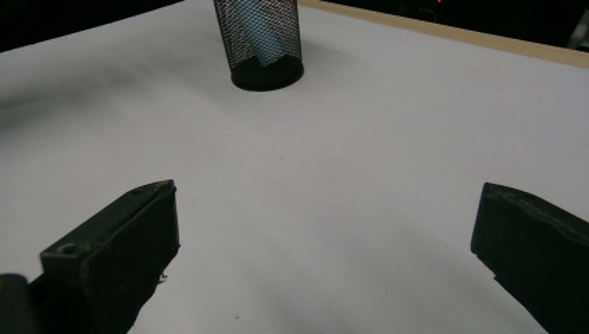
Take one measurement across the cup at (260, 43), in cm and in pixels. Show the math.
Actual size: about 7.6 cm
Opposite edges: (225, 47), (300, 40)
Apparent size = sqrt((300 - 225)^2 + (47 - 40)^2) = 75 px
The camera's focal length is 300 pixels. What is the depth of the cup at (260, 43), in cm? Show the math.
Distance from the camera = focal length * actual size / apparent size = 300 * 7.6 / 75 = 30.4 cm
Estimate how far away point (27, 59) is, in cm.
45.7
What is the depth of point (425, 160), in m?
0.22
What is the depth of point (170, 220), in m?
0.08
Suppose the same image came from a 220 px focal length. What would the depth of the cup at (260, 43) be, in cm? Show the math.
Distance from the camera = focal length * actual size / apparent size = 220 * 7.6 / 75 = 22.3 cm
